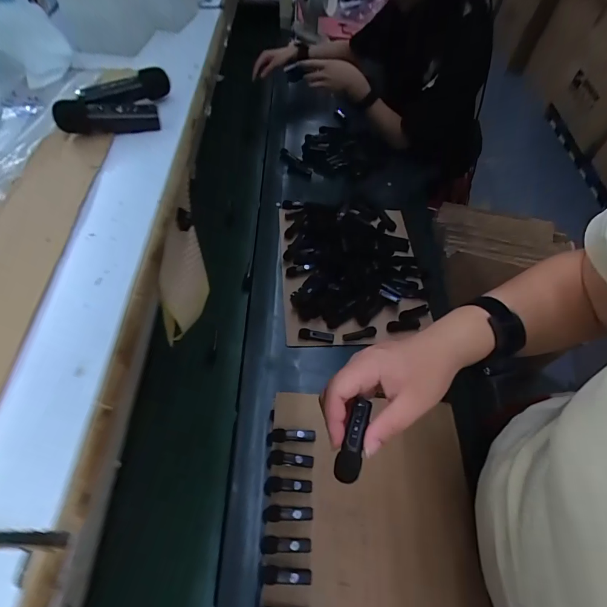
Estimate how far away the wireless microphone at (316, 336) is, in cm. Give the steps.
Edges: (298, 333), (333, 338)
True size across the line of sight ≈ 6.6 cm
Size in the image = √((333 − 298)² + (338 − 333)²) = 35 px
Focal length ≈ 360 px
Distance from the camera = focal length × true size ÷ size in the image = 360 × 6.6 ÷ 35 = 67.9 cm
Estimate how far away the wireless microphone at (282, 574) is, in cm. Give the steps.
Edges: (259, 575), (311, 575)
True size across the line of sight ≈ 6.6 cm
Size in the image = 311 − 259 = 52 px
Distance from the camera = focal length × true size ÷ size in the image = 360 × 6.6 ÷ 52 = 45.7 cm
